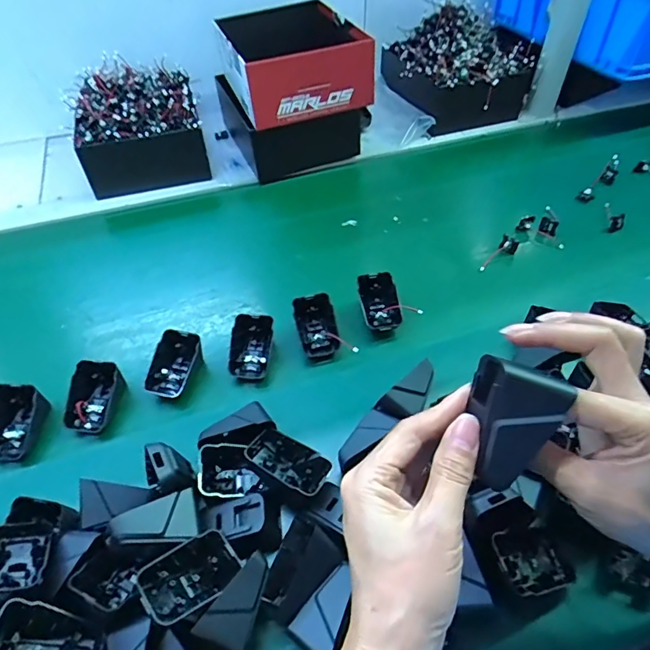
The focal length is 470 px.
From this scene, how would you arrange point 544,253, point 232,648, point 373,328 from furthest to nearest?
point 544,253, point 373,328, point 232,648

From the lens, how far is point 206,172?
743mm

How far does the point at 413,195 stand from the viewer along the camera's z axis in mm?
748

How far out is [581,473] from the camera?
250 millimetres

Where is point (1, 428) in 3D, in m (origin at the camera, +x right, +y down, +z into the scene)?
(-0.310, 0.099, 0.447)

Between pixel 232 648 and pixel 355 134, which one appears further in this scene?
pixel 355 134

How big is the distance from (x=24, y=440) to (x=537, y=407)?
454 millimetres

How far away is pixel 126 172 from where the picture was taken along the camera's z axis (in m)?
0.715

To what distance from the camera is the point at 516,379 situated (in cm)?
24.2

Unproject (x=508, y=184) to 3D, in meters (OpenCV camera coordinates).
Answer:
(0.317, -0.242, 0.806)

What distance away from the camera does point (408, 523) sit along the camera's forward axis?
0.224 metres

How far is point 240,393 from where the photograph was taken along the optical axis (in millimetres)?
500

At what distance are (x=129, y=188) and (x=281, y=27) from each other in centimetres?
42.0

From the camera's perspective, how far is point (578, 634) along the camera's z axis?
35.0 centimetres

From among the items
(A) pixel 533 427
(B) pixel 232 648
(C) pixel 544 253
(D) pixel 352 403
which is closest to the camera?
(A) pixel 533 427

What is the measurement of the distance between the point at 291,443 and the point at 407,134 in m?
0.635

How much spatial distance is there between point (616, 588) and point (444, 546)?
251 millimetres

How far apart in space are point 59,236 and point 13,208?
89mm

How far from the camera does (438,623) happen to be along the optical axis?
20.7 centimetres

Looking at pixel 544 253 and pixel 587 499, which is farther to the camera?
pixel 544 253

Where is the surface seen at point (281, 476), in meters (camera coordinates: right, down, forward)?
(-0.038, 0.133, 0.410)

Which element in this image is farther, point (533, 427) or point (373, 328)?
point (373, 328)

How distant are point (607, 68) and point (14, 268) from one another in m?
1.014
